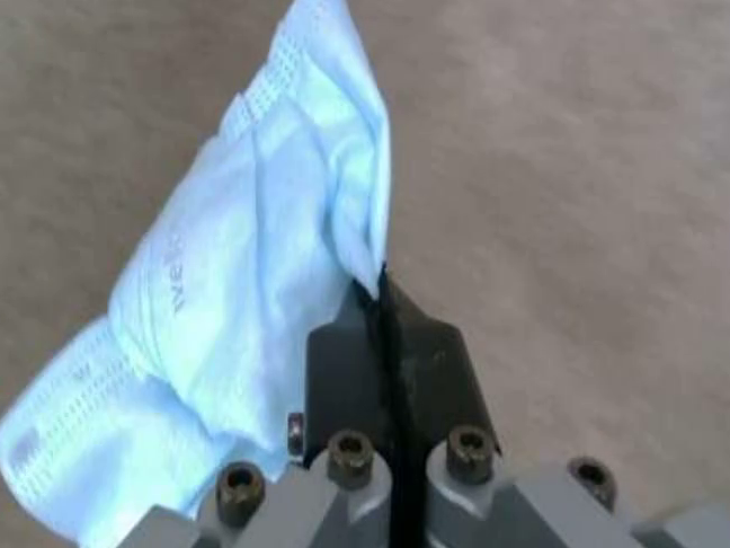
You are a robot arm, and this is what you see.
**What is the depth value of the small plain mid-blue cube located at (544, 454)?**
I can't see the small plain mid-blue cube here.

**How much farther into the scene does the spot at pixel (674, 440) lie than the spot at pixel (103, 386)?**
81 millimetres

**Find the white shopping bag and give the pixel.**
The camera can't see the white shopping bag from here.

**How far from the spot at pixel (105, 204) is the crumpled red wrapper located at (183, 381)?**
This photo doesn't show any crumpled red wrapper.

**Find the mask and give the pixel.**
(234, 290)

